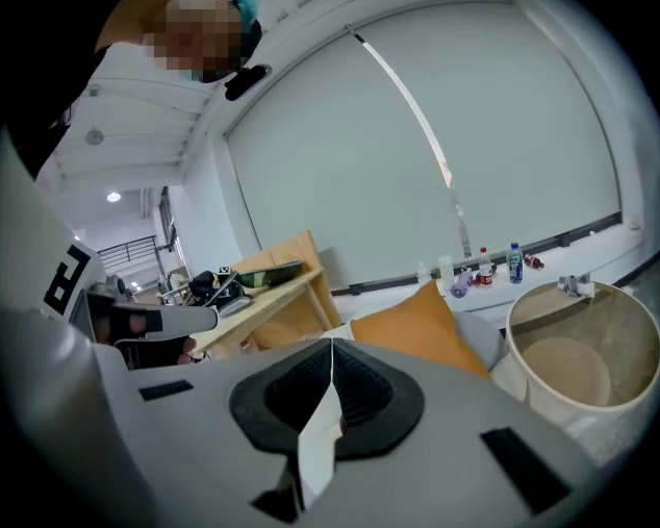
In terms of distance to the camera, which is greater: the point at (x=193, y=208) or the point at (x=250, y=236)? The point at (x=193, y=208), by depth.
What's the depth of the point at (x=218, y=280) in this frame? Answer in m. Roughly 0.72 metres.
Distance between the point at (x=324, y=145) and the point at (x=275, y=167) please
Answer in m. Close to 0.52 metres.
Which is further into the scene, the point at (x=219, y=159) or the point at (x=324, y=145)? The point at (x=219, y=159) is further.
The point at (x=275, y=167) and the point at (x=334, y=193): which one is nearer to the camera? I'd say the point at (x=334, y=193).
